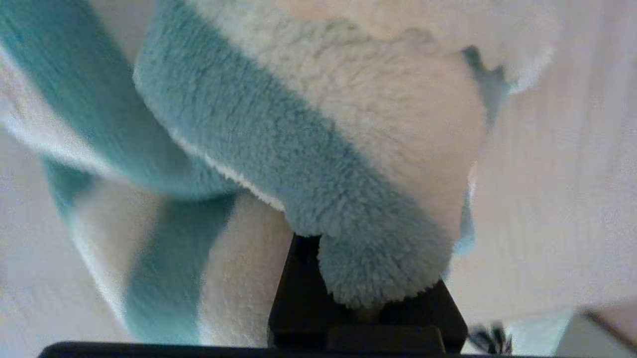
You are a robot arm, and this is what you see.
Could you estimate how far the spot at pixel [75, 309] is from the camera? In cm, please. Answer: 16.5 centimetres.
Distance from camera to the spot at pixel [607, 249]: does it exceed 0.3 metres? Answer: No.
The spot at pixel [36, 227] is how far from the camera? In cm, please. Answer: 15.0 centimetres.
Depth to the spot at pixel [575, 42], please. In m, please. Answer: 0.154 metres.
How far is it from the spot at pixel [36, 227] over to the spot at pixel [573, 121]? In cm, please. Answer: 27.0 centimetres.
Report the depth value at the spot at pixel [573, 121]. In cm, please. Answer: 16.5 centimetres.
